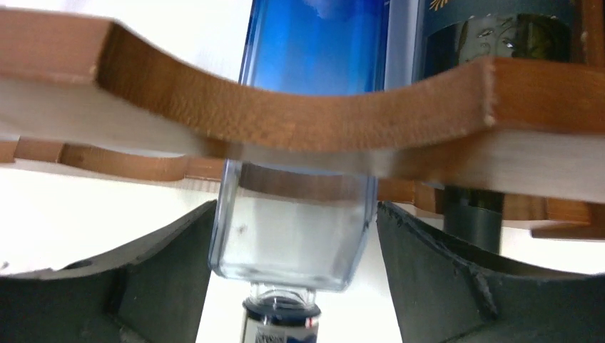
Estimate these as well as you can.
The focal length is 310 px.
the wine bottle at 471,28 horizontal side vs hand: right
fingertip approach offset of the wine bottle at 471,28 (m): 0.063
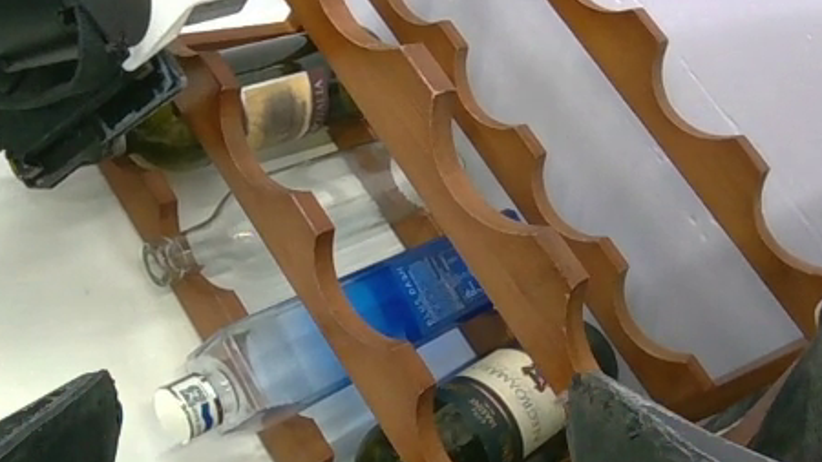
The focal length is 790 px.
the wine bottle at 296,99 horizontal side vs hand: left
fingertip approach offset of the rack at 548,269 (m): 0.124
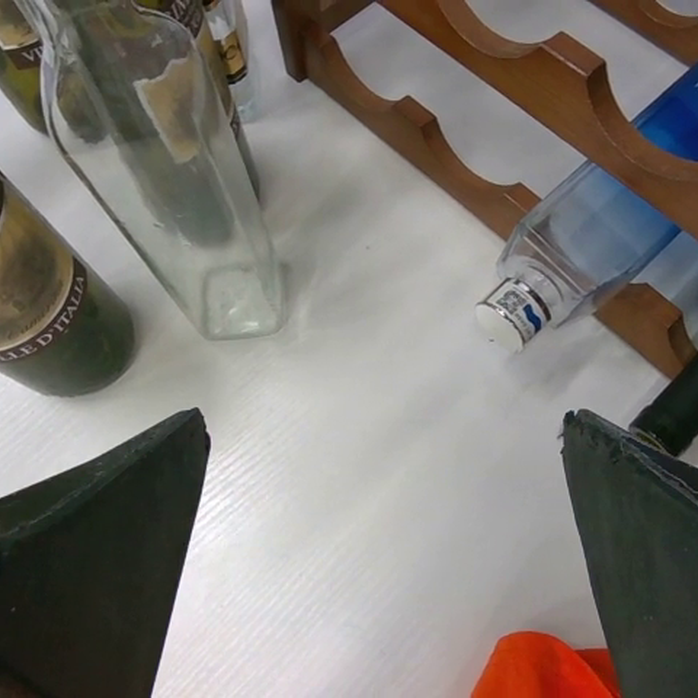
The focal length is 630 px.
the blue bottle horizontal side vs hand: right
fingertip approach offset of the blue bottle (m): 0.164
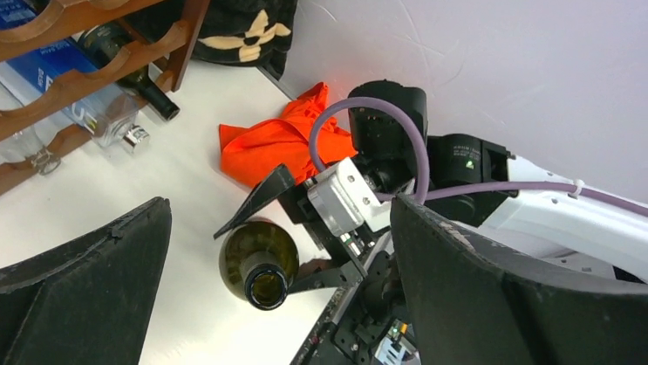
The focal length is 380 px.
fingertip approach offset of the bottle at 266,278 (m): 0.013
